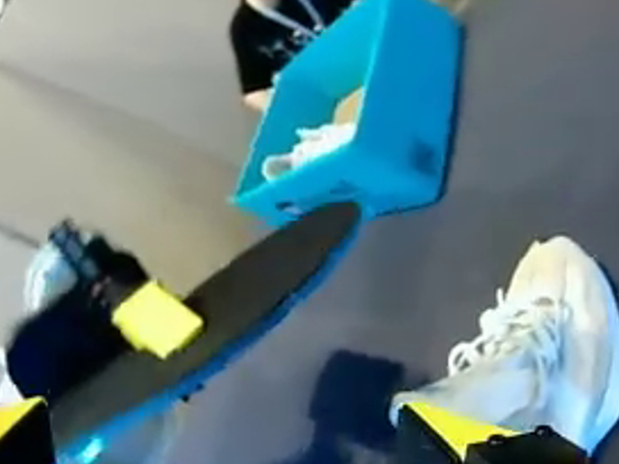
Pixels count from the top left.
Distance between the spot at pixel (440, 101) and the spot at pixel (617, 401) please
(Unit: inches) 17.4
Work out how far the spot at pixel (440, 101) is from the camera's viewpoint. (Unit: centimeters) 60.8
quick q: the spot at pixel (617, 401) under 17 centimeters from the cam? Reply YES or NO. NO.
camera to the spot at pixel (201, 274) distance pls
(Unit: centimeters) 181.3
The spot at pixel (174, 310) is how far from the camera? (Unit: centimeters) 19.7
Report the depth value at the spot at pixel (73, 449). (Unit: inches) 6.0
